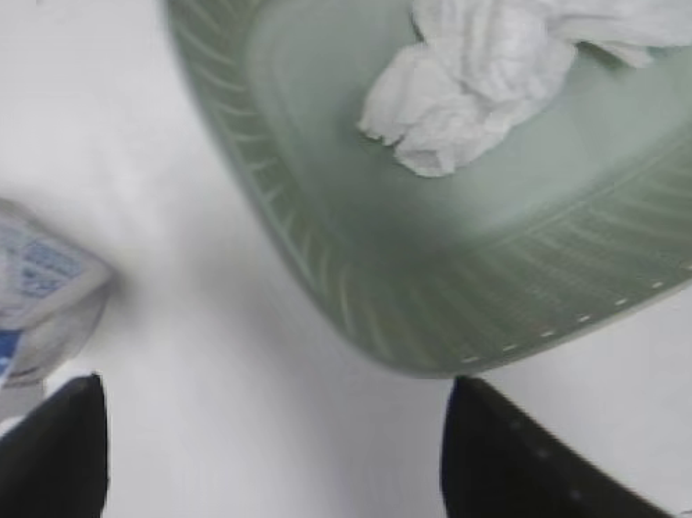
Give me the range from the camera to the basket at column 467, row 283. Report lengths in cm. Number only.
24.7
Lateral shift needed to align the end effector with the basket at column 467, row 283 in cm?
7.1 right
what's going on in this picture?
a gripper's dark fingers are over a white surface with a green ribbed container holding a crumpled white tissue, and a shiny blue and silver wrapper-like item sits off to the left.
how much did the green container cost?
can't tell from the photo
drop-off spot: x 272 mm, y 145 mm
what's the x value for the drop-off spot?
272 mm
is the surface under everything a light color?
yes, the surface is white or close to it.
